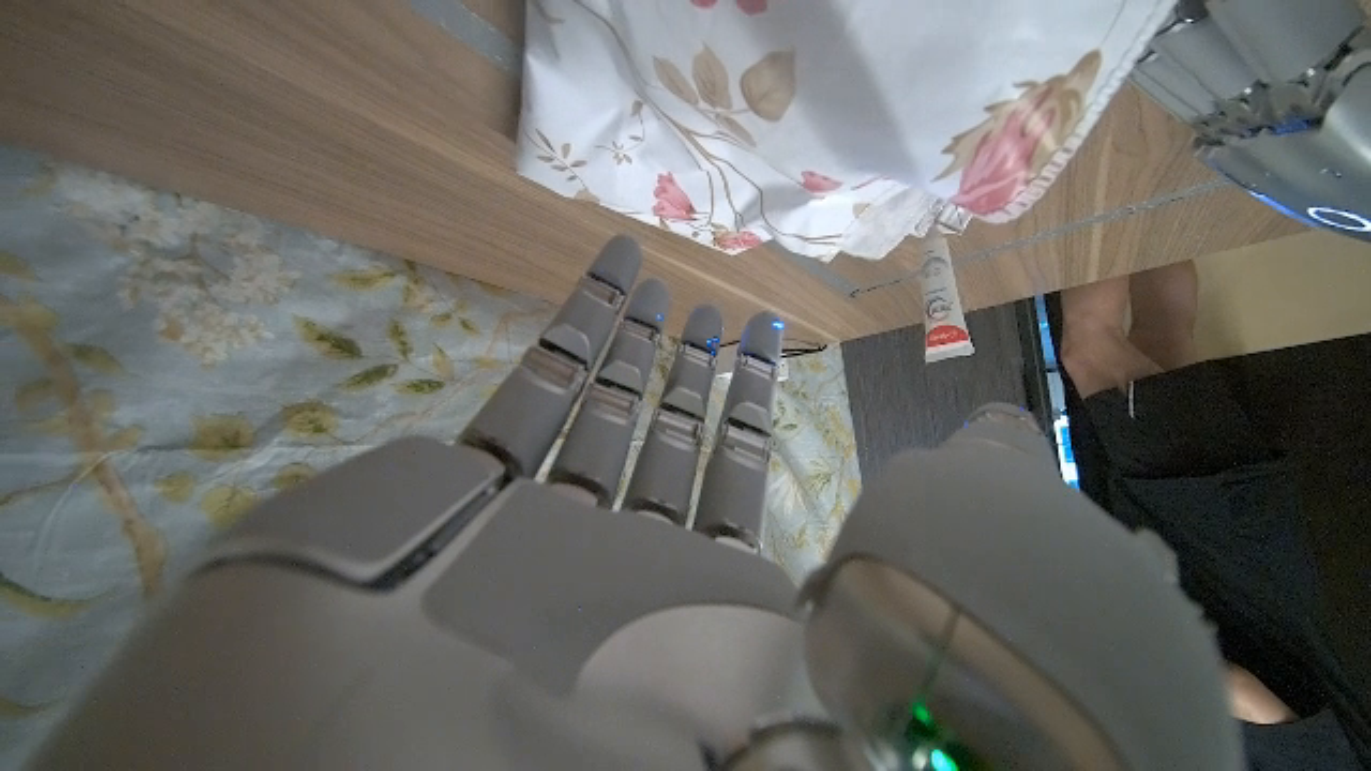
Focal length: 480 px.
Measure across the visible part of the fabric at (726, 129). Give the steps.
True size ~ 24.7 cm
Endpoints: (521, 129), (1089, 129)
Apparent size = 1089 - 521 = 568 px
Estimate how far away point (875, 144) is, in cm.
14.7
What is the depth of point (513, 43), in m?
0.24
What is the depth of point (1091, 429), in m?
1.34
